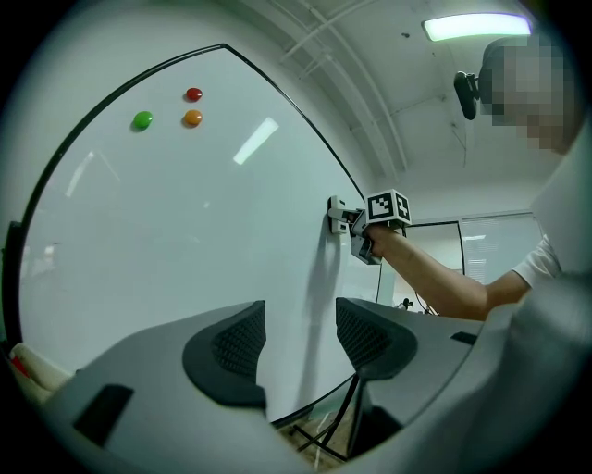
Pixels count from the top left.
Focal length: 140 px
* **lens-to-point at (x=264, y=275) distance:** 0.242 meters.
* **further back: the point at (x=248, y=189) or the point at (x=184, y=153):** The point at (x=248, y=189).
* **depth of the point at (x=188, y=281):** 0.156 meters.
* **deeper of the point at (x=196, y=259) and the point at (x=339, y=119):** The point at (x=339, y=119).
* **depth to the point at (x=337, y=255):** 0.422 meters.
